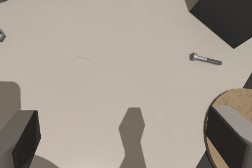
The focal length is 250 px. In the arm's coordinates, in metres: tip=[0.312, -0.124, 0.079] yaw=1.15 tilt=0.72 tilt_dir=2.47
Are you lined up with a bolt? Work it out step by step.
Bolt: at (195, 57)
Spot straight below the gripper: (95, 140)
Offset right in the picture ≈ 0.097 m
Offset up in the picture ≈ 0.079 m
Picture right, in the arm's axes = (cos(yaw), sin(yaw)) = (cos(1.15), sin(1.15)) = (0.408, 0.913)
Picture up, in the arm's axes = (-sin(yaw), cos(yaw)) = (-0.913, 0.408)
Move = offset right · picture right + offset up · picture up = 0.097 · (0.408, 0.913) + 0.079 · (-0.913, 0.408) = (-0.033, 0.121) m
Target = tip + move = (0.312, -0.124) + (-0.033, 0.121) = (0.279, -0.003) m
Length of the move = √((-0.033)² + 0.121²) = 0.125 m
Lined up (within 0.02 m)? 0.125 ≥ 0.02, so no
